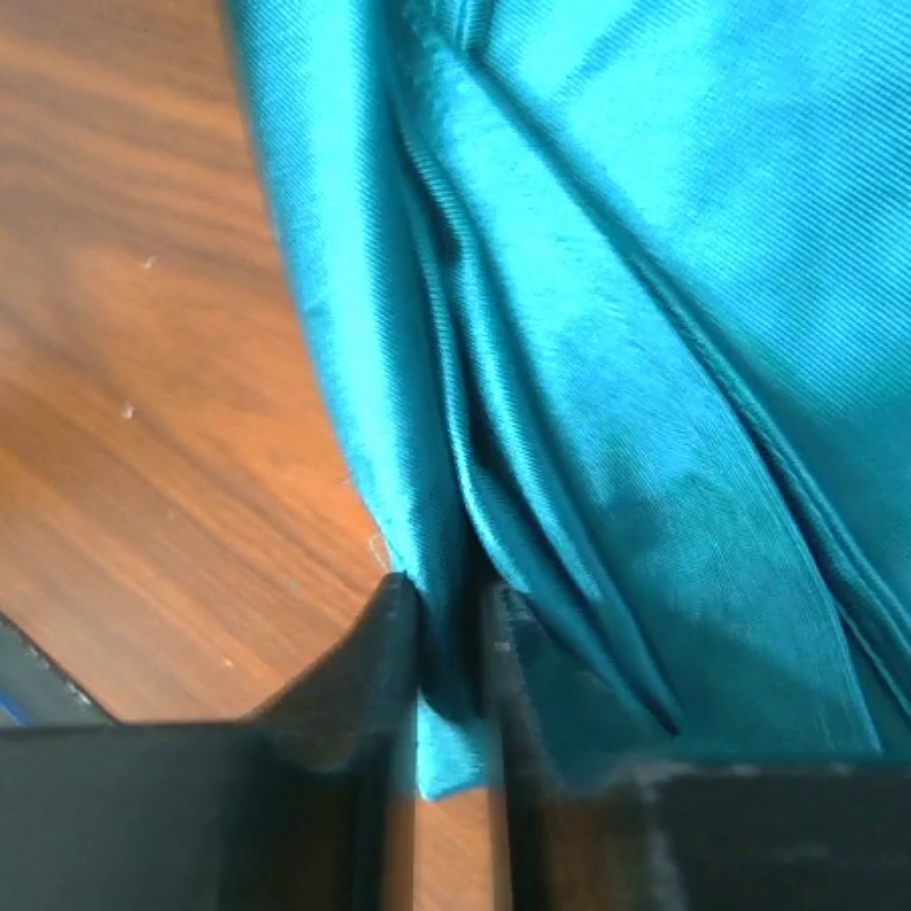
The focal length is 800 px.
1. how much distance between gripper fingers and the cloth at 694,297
69 mm
